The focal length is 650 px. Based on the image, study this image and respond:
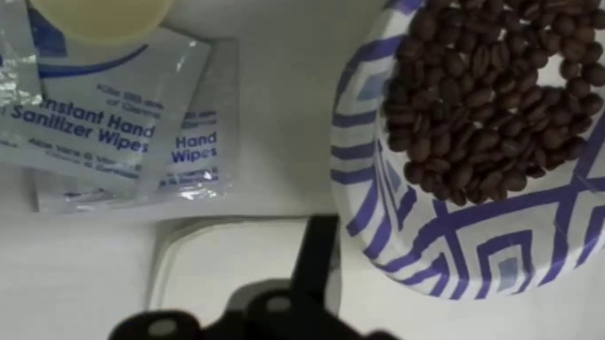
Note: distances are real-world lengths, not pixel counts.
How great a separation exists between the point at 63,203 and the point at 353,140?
85 mm

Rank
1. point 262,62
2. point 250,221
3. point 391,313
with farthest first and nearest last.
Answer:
point 391,313 → point 250,221 → point 262,62

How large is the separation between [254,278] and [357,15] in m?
0.097

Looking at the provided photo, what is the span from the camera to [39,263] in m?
0.207

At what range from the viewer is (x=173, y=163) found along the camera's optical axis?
20.4cm

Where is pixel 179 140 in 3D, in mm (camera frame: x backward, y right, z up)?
(-201, -36, 9)

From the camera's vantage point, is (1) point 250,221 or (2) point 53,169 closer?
(2) point 53,169

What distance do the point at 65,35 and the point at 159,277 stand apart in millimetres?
82

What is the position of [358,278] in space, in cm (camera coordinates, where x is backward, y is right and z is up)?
(-25.2, 2.2, -4.2)

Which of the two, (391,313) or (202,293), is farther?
(391,313)

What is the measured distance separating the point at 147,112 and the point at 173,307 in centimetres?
7.1

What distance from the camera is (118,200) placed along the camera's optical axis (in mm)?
202

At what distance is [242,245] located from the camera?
0.737 ft

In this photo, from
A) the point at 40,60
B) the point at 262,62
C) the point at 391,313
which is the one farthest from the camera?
the point at 391,313

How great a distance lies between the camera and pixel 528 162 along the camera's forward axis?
24.7 centimetres

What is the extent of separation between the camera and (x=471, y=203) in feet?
0.812

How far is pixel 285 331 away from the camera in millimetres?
110

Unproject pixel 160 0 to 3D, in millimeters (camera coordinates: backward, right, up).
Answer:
(-173, -36, 43)

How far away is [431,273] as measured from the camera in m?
0.216

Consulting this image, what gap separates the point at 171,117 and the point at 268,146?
0.034 metres

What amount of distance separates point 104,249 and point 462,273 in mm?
117

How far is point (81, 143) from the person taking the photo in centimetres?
19.0
